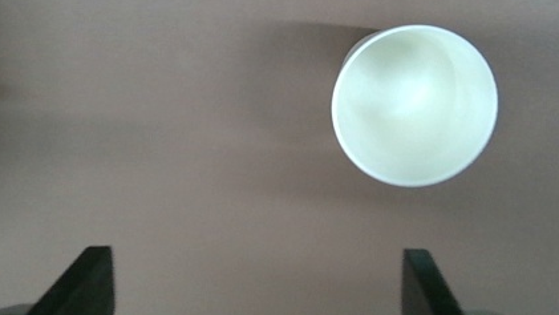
Gripper-to-cup at (416, 92) alignment offset, please. In mm, please. Just the number. Use signs: + is left and down. -> [-88, -43]
tcp to the cup at (416, 92) along the approach axis, how far
In mm, please. Just the number. -> 160
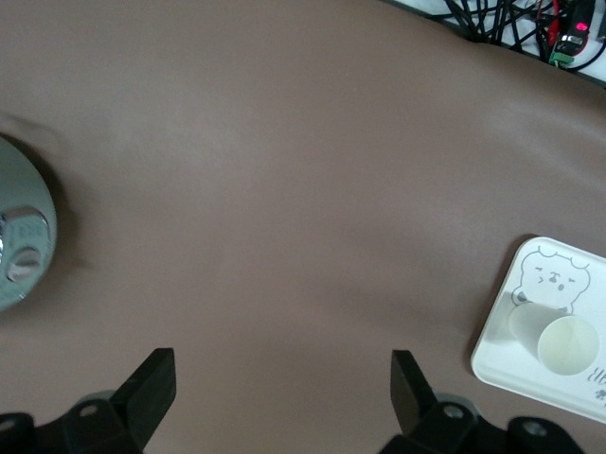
tcp to the cup along the approach axis, how far
In mm, please. Just the number. -> 261
